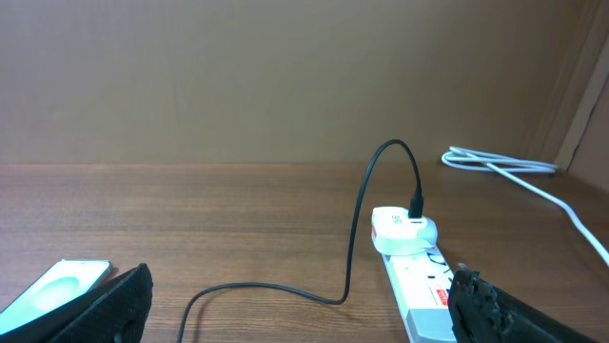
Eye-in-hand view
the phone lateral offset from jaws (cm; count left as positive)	25.6
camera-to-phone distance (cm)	34.1
